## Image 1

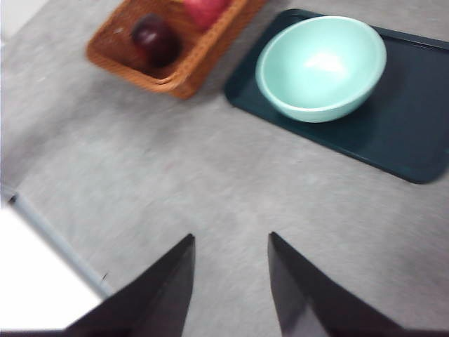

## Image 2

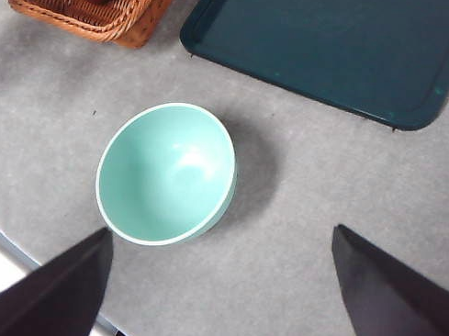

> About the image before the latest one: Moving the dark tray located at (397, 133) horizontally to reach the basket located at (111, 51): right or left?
Left.
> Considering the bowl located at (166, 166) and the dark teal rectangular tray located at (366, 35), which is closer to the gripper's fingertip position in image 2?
The bowl.
